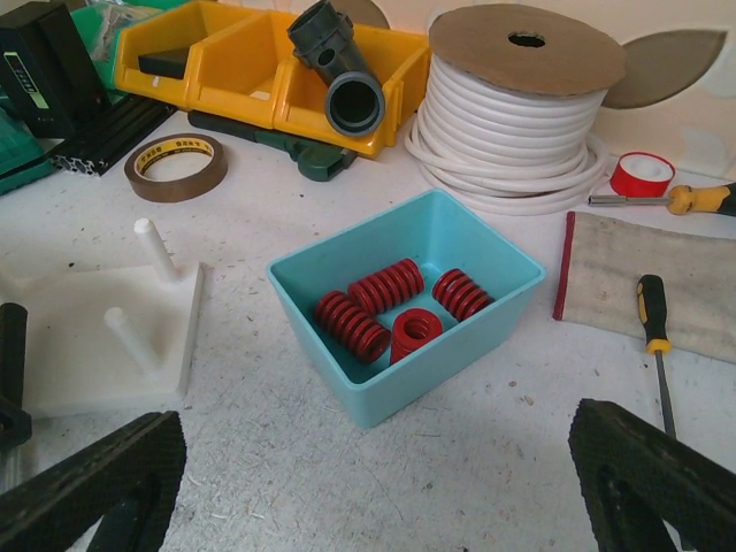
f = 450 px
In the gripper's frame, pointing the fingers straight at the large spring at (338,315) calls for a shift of 2.2 cm left and 9.0 cm down.
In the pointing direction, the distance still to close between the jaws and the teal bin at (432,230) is 26.0 cm.
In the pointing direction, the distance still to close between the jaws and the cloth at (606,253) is 26.5 cm.
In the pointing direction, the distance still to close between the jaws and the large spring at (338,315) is 18.8 cm.
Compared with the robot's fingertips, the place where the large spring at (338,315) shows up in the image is higher.
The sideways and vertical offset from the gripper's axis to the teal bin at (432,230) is 4.8 cm right and 5.6 cm down.
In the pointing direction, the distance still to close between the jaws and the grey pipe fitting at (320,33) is 41.3 cm.
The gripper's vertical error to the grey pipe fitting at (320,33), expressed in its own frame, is 8.6 cm up.
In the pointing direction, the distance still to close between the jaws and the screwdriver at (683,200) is 32.2 cm.
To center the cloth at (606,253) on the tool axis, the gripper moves 19.2 cm right and 7.6 cm down.
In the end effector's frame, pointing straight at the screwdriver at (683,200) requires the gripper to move down.
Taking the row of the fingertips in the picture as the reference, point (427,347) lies above it.
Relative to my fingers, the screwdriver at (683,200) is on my right.
